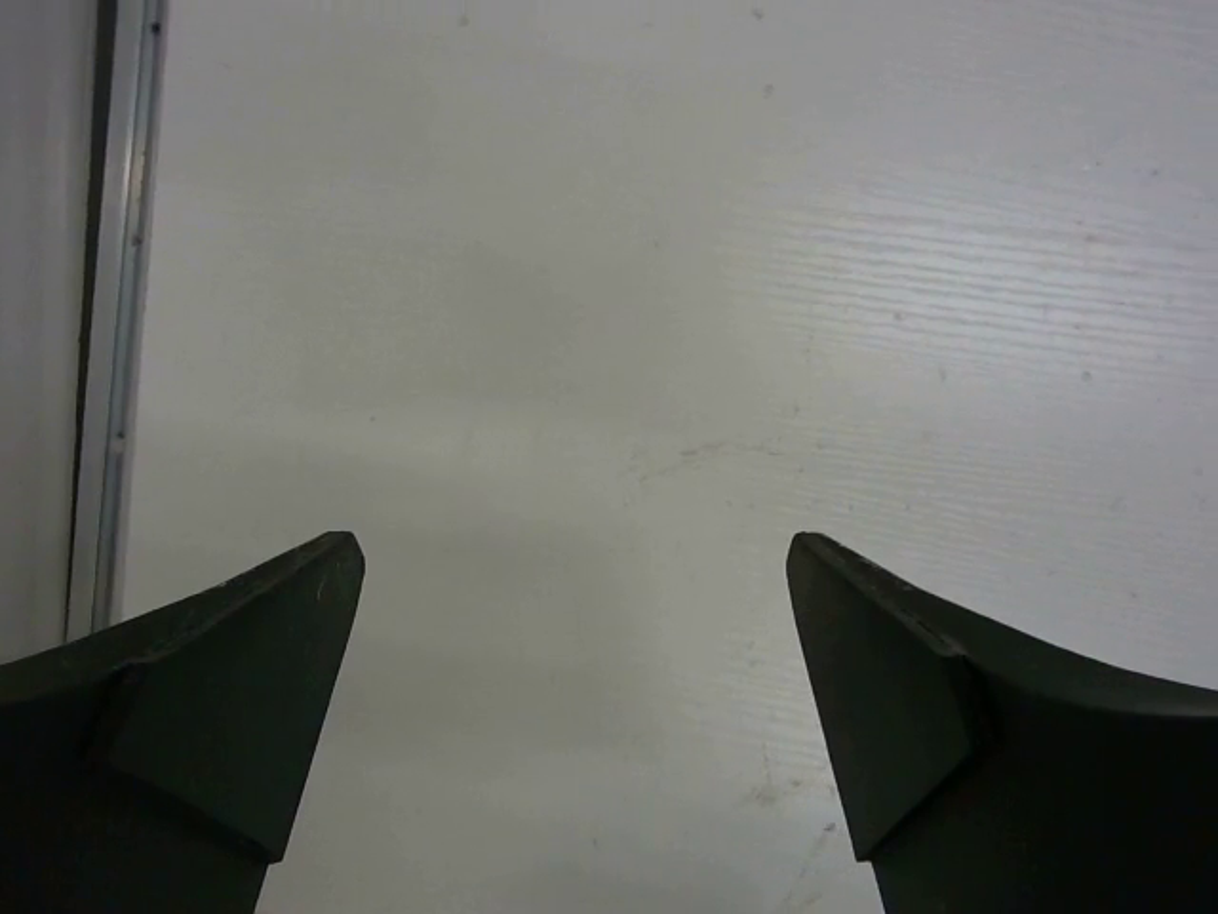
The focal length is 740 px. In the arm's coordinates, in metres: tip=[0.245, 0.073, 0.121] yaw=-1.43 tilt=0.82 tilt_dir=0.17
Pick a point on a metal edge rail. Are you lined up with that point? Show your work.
Metal edge rail: pixel (115, 286)
Spot straight below the gripper: (592, 494)
Offset right in the image ~ -0.170 m
Offset up in the image ~ 0.075 m
Image right, in the arm's axes = (cos(yaw), sin(yaw)) = (cos(-1.43), sin(-1.43)) = (0.140, -0.990)
Image up, in the arm's axes = (-sin(yaw), cos(yaw)) = (0.990, 0.140)
Move = offset right * image right + offset up * image up = -0.170 * (0.140, -0.990) + 0.075 * (0.990, 0.140) = (0.050, 0.179) m
Goal = tip + move = (0.245, 0.073) + (0.050, 0.179) = (0.295, 0.252) m
Length of the move = sqrt(0.050**2 + 0.179**2) = 0.186 m
Lined up (within 0.02 m)? 0.186 >= 0.02, so no
